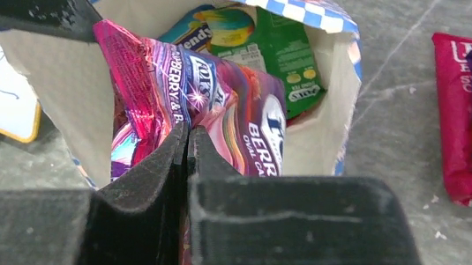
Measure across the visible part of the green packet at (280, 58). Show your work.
Real span ≈ 16.7 cm
Edge pixels: (222, 8), (322, 94)
Span in the image = √((322 − 222)² + (94 − 8)²) = 132 px
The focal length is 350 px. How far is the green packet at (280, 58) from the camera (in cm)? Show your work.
Depth = focal length × real span ÷ span in the image = 350 × 16.7 ÷ 132 = 44.3 cm
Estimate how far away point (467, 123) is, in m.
0.411
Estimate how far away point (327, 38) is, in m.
0.420
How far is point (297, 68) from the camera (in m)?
0.432
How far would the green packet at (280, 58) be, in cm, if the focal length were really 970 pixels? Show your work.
Depth = focal length × real span ÷ span in the image = 970 × 16.7 ÷ 132 = 122.7 cm
